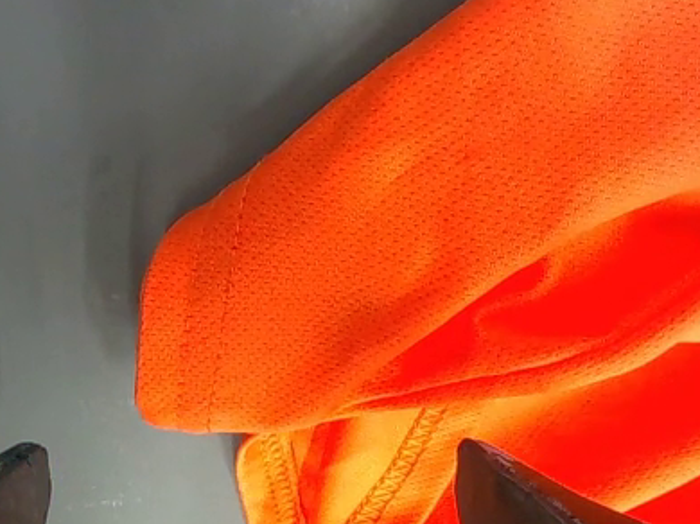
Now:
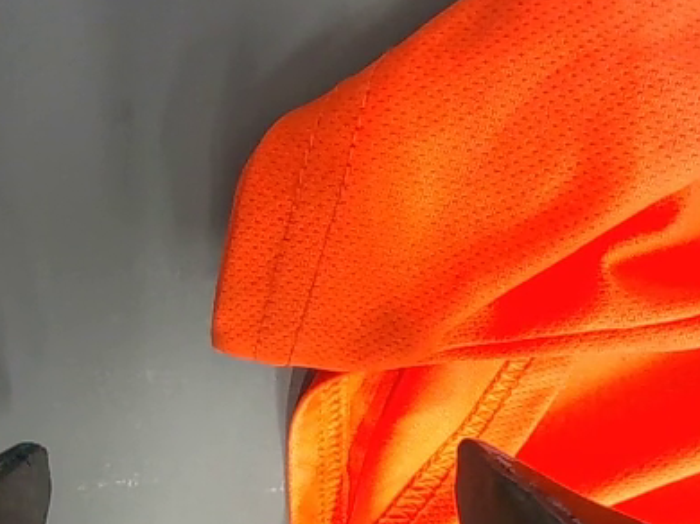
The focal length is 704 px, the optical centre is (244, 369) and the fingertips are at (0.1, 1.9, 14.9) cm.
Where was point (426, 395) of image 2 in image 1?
[353, 443]
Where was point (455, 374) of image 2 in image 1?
[372, 424]
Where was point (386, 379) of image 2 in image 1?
[318, 429]
